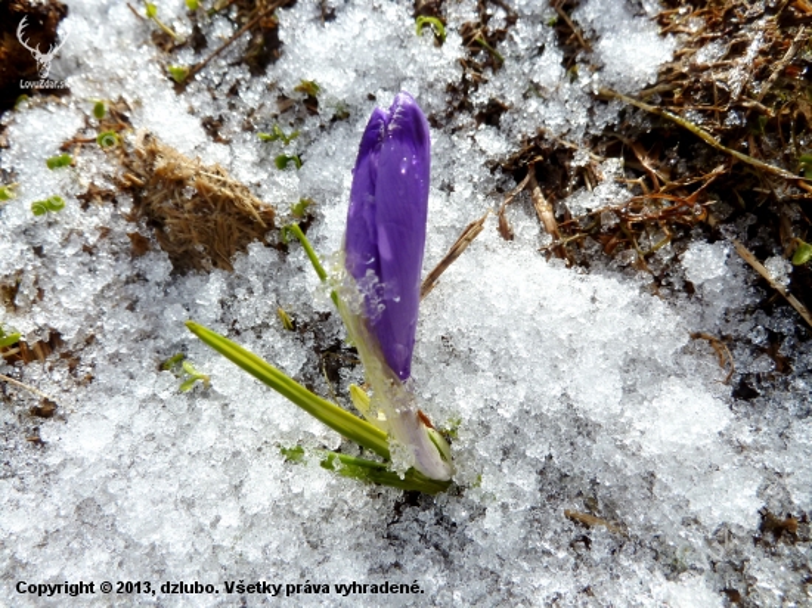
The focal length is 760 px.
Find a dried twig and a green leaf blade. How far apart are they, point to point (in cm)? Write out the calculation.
Dried twig: at (700, 135), depth ≈ 16.4 cm
Green leaf blade: at (296, 391), depth ≈ 13.8 cm
Gap across the image ≈ 9.9 cm
Depth gap = 16.4 − 13.8 = 2.6 cm
Total distance = √(gap across the image² + depth gap²) = √(9.9² + 2.6²) = 10.2 cm
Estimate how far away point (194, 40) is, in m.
0.193
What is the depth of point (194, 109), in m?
0.186
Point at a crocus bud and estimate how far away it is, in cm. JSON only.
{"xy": [393, 279], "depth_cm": 12.2}
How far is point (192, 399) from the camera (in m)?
0.172
